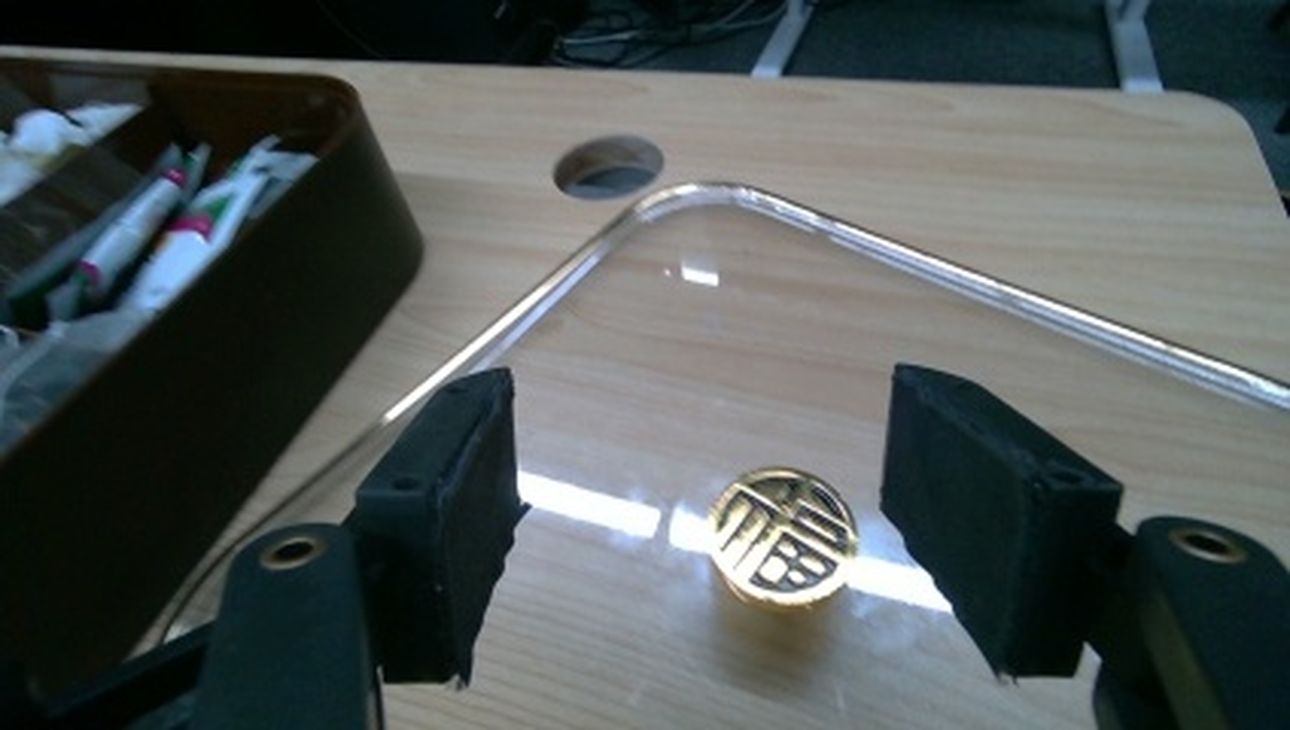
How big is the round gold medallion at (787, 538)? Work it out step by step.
Actual size ≈ 3.3 cm
Endpoints: (716, 538), (856, 538)
Size in pixels = 856 - 716 = 140 px
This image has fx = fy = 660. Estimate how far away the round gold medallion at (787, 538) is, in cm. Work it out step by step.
Depth = focal length * actual size / size in pixels = 660 * 3.3 / 140 = 15.6 cm
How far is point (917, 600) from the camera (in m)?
0.162
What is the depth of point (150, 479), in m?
0.172
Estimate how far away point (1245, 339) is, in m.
0.199
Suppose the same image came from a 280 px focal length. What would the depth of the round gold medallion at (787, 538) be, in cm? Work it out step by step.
Depth = focal length * actual size / size in pixels = 280 * 3.3 / 140 = 6.6 cm
